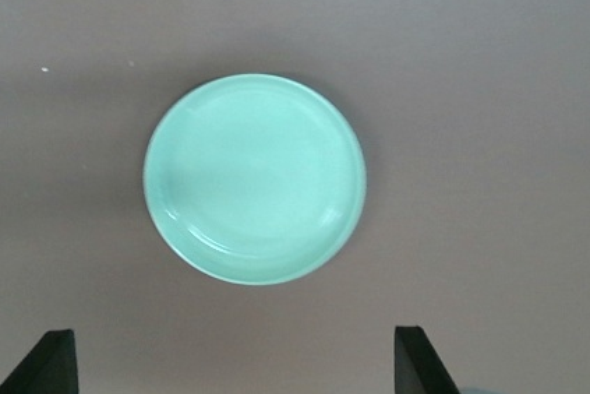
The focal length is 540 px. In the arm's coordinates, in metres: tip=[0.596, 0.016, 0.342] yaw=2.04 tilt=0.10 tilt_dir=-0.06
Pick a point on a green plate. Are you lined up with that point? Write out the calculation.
Green plate: pixel (253, 180)
Where the gripper would land: (273, 131)
Offset right in the image ≈ -0.019 m
Offset up in the image ≈ -0.047 m
Image right, in the arm's axes = (cos(yaw), sin(yaw)) = (cos(2.04), sin(2.04)) = (-0.452, 0.892)
Image up, in the arm's axes = (-sin(yaw), cos(yaw)) = (-0.892, -0.452)
Move = offset right × image right + offset up × image up = -0.019 × (-0.452, 0.892) + (-0.047) × (-0.892, -0.452) = (0.051, 0.004) m
New position = tip + move = (0.596, 0.016) + (0.051, 0.004) = (0.647, 0.020) m
Distance to move = √(0.051² + 0.004²) = 0.051 m
Lined up (within 0.02 m)? 0.051 ≥ 0.02, so no
